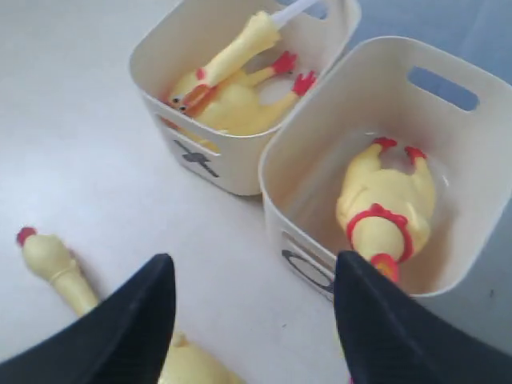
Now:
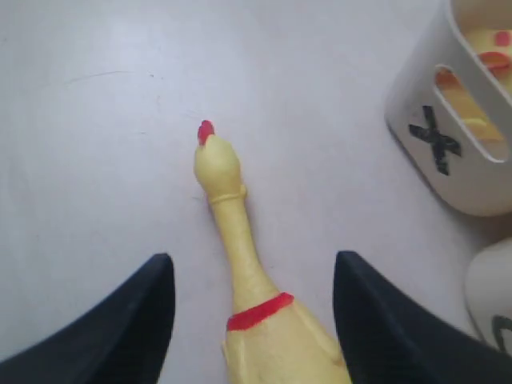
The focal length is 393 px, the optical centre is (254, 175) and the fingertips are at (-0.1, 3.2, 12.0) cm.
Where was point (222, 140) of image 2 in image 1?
[40, 235]
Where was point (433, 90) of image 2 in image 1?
[168, 129]
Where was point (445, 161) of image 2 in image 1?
[209, 168]
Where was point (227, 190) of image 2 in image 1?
[56, 269]
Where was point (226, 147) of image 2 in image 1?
[42, 239]
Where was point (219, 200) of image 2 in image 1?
[54, 279]
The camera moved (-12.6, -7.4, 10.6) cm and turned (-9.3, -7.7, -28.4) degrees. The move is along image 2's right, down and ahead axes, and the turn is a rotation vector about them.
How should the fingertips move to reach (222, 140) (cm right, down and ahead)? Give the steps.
In image 1: (40, 235)
Lens distortion: small
Without the rotation = (40, 235) rotated by (9.3, 7.7, 28.4) degrees = (113, 81)
Disparity in x = 113 - 222 = -109 px
Pixels from centre = 113 - 254 = -141 px
Depth = (focal length * move right - pixels from centre * move ahead) / disparity = (393 * (-12.6) - (-141) * 10.6) / (-109) = (-4951.8 - (-1494.6)) / (-109) = -3457.2 / (-109) = 31.7 cm
Right of the camera = (x - centre x) * depth / focal length = (222 - 254) * 31.7 / 393 = -2.6 cm
Down from the camera = (y - centre y) * depth / focal length = (140 - 175) * 31.7 / 393 = -2.8 cm
From the fingertips = (right, down, depth) - fingertips = (-2.6, -2.8, 31.7) - (-0.1, 3.2, 12.0) = (-2.5, -6.0, 19.7) cm
Between the fingers? no
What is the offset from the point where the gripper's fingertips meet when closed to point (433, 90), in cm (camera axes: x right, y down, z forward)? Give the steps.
In image 1: (168, 129)
Lens distortion: small
Without the rotation = (168, 129) rotated by (9.3, 7.7, 28.4) degrees = (266, 42)
Disparity in x = 266 - 433 = -167 px
Pixels from centre = 266 - 254 = 12 px
Depth = (focal length * move right - pixels from centre * move ahead) / disparity = (393 * (-12.6) - 12 * 10.6) / (-167) = (-4951.8 - 127.2) / (-167) = -5079 / (-167) = 30.4 cm
Right of the camera: about 13.7 cm
Down from the camera: about -6.5 cm
From the fingertips = (right, down, depth) - fingertips = (13.7, -6.5, 30.4) - (-0.1, 3.2, 12.0) = (13.8, -9.7, 18.4) cm
Between the fingers? no
